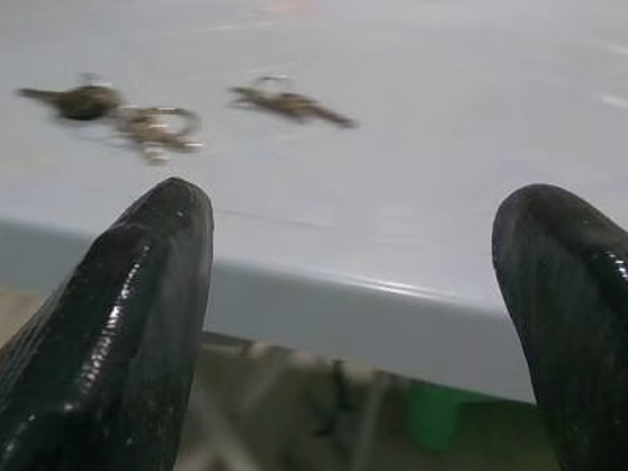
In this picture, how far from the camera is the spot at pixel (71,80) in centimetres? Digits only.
39.8
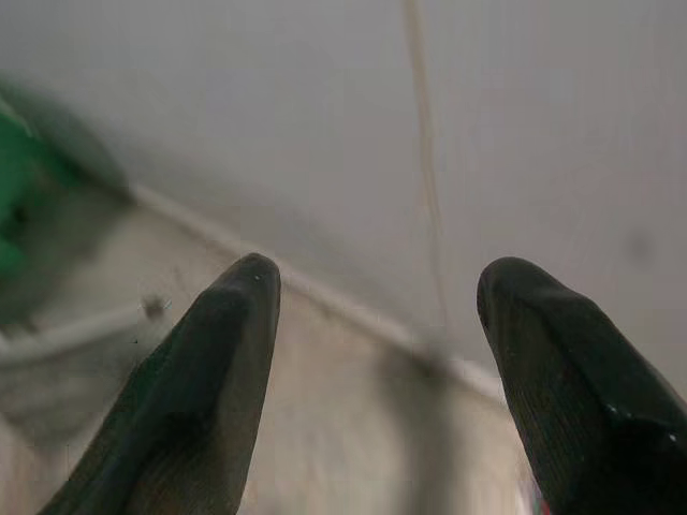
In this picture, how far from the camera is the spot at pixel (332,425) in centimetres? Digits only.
68.9
